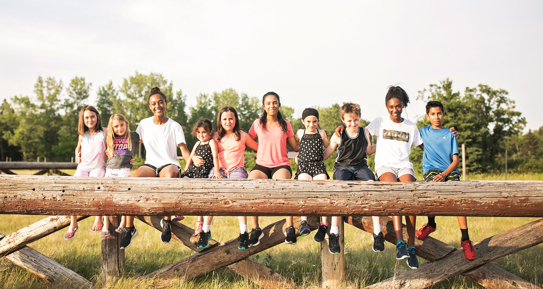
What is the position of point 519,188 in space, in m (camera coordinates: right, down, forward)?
(2.36, 0.42, 3.21)

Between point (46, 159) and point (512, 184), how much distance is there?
2172 inches

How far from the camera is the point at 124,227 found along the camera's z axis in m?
4.29

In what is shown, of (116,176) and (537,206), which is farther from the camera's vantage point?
(116,176)

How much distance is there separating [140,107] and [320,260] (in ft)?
154

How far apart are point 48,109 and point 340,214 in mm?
57521

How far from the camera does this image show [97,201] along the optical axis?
3.06m

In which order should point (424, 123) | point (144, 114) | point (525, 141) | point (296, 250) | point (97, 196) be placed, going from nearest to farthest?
point (97, 196)
point (296, 250)
point (424, 123)
point (144, 114)
point (525, 141)

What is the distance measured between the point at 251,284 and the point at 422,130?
3.03 meters

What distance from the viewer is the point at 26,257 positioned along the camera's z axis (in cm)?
459

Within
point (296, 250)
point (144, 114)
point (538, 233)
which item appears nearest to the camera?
point (538, 233)

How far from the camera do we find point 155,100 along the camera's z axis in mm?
4551

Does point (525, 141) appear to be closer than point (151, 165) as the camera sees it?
No

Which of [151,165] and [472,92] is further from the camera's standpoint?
[472,92]

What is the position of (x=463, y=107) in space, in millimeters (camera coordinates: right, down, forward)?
(16763, -3215, 29516)

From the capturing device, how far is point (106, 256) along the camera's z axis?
14.0ft

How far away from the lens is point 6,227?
7672 millimetres

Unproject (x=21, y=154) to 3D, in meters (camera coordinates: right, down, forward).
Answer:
(-39.24, 1.53, 53.09)

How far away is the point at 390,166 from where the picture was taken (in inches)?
167

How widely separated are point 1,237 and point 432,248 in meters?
5.66

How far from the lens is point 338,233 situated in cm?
386

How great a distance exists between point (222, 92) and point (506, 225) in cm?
4891
